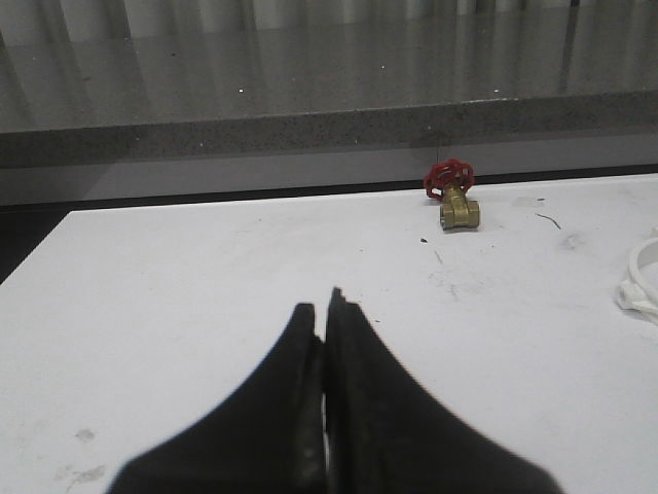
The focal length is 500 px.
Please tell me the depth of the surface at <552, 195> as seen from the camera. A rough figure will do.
54cm
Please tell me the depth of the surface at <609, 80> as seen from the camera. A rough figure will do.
55cm
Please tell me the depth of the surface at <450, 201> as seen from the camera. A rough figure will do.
49cm
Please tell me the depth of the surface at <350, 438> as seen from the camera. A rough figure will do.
7cm
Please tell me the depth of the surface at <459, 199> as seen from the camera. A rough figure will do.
49cm
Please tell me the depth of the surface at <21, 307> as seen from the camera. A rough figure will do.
42cm
